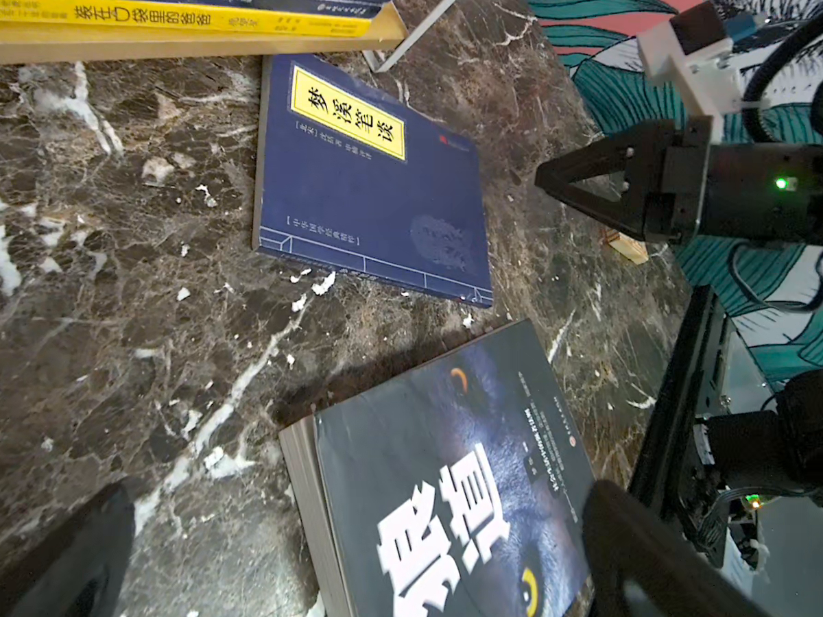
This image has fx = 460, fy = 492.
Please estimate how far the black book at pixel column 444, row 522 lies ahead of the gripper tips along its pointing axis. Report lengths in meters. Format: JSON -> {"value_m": 0.084}
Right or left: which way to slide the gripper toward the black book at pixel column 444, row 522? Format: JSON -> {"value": "right"}
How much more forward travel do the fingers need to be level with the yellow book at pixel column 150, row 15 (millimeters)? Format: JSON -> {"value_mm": 158}
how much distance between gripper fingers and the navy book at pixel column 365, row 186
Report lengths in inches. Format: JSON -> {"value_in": 8.6}
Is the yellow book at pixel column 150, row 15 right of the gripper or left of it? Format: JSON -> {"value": "left"}
